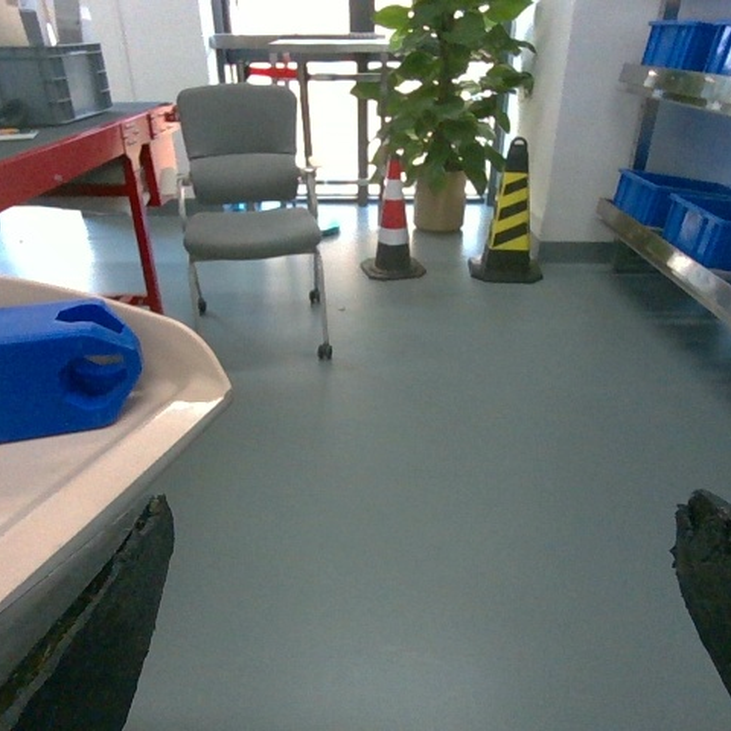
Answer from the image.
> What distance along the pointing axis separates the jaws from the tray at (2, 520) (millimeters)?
It's 85mm.
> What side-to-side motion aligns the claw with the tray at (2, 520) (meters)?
It comes to 0.140m to the left.
